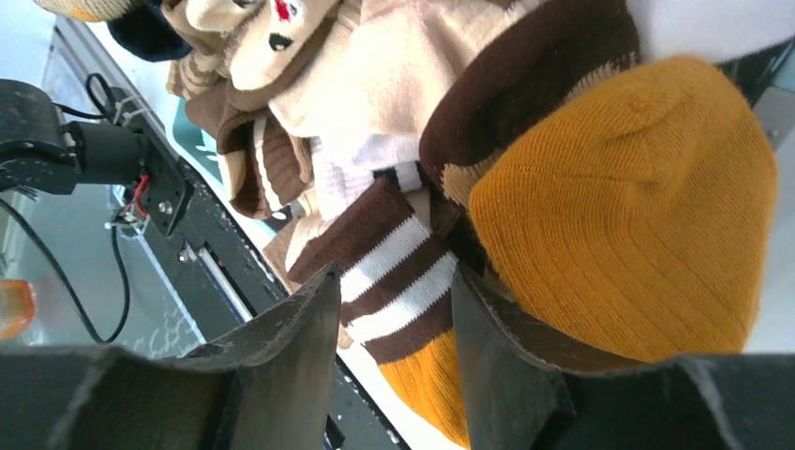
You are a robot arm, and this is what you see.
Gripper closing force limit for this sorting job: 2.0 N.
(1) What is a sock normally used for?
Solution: A sock is normally worn on the foot to keep it warm and comfortable.
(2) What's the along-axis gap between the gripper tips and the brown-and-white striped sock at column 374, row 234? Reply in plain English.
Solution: For the fingertips to be even with the brown-and-white striped sock at column 374, row 234, the arm must advance 1.4 cm.
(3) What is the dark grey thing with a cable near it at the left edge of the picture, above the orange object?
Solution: It is part of a dark grey robot arm or similar mechanical device.
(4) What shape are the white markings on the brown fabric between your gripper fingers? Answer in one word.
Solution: Stripes
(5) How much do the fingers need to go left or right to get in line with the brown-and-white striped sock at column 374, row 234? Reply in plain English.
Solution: For the fingers to line up with the brown-and-white striped sock at column 374, row 234, the hand should shift 0.8 cm left.
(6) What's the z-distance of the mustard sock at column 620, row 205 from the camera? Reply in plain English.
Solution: The distance from the camera to the mustard sock at column 620, row 205 is 9.9 cm.
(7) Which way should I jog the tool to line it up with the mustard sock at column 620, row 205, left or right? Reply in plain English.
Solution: With the gripper as reference, the mustard sock at column 620, row 205 sits to the right.
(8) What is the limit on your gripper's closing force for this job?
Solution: The gripper's closing force limit is 2.0 N.
